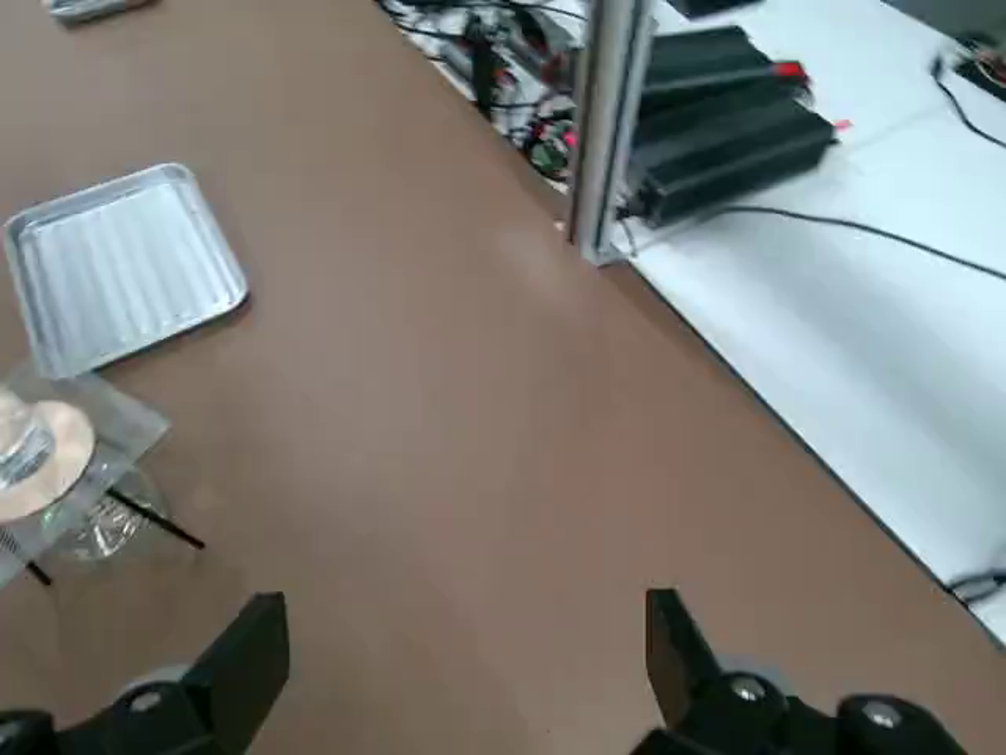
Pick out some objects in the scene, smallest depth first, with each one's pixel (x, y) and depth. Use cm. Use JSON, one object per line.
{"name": "round wooden disc", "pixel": [71, 428], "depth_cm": 39.8}
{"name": "silver metal tray", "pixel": [115, 269], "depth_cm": 62.6}
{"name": "black power supply", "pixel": [714, 150], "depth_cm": 67.4}
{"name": "black power supply", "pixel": [682, 69], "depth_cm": 75.3}

